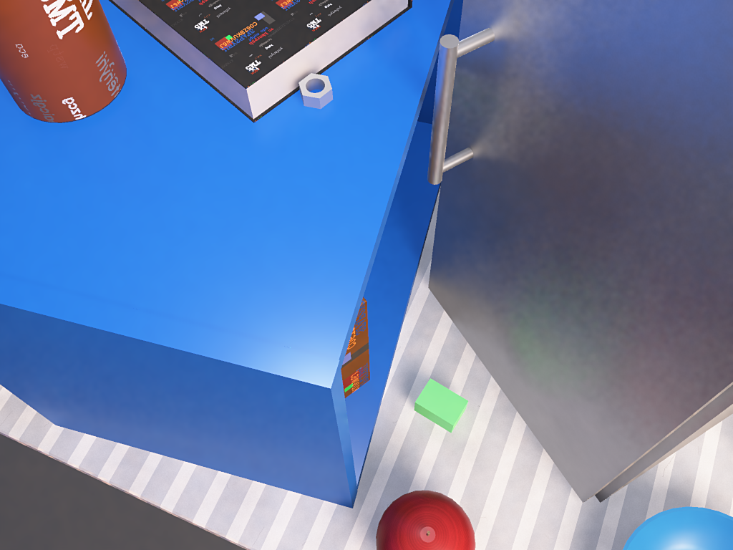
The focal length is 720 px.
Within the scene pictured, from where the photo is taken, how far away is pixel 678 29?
0.298 meters

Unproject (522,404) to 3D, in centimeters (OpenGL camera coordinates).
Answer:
(14.6, -12.1, -67.7)

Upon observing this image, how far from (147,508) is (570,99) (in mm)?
1152

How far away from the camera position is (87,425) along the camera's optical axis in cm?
65.9

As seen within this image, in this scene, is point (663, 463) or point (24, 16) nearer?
point (24, 16)

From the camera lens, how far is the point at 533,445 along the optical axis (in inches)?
27.00

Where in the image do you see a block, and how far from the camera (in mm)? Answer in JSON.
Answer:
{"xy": [440, 405], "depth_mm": 680}

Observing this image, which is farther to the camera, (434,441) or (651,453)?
(434,441)

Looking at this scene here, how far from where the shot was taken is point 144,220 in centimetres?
42.7

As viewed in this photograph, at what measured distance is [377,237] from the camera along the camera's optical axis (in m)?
0.421

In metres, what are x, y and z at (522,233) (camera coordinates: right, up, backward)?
(0.110, 0.029, -0.509)

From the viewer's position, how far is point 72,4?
1.317 feet

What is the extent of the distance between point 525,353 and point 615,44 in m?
0.327

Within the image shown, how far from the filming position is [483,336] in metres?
0.684

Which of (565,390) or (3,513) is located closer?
(565,390)

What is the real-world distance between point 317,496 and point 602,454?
0.254m

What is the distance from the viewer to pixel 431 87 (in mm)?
798

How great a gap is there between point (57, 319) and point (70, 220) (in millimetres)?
64
